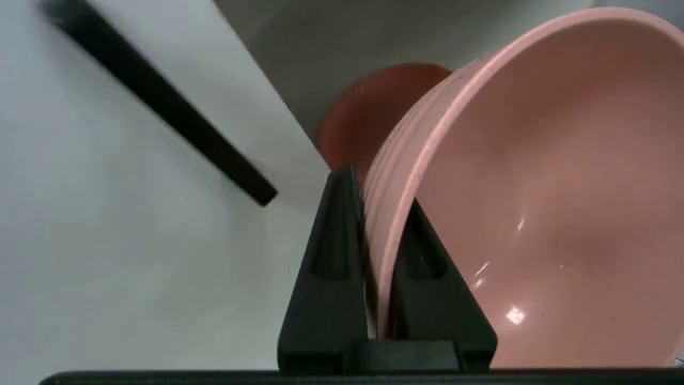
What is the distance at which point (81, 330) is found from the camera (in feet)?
0.507

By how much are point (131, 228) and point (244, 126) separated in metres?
0.066

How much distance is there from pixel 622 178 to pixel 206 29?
183mm

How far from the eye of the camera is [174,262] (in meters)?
0.170

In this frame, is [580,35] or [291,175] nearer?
[580,35]

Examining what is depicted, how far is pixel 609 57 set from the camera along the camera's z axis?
116mm

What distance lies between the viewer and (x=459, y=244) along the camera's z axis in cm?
16.9

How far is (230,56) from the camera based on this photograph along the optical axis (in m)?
0.147

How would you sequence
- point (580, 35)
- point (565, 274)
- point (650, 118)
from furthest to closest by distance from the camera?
point (565, 274) → point (650, 118) → point (580, 35)

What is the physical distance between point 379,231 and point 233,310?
154 mm

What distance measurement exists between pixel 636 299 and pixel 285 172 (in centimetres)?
17.4

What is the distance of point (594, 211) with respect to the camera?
15.9 cm

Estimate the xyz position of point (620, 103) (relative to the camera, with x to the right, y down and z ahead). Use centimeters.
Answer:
(10.6, -3.7, 13.3)

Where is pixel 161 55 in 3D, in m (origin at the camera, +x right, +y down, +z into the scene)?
(-0.067, -0.054, 0.130)

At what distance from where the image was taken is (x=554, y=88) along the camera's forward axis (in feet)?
0.430

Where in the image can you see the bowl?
(534, 203)

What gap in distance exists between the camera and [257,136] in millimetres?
171

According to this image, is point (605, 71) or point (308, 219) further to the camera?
point (308, 219)
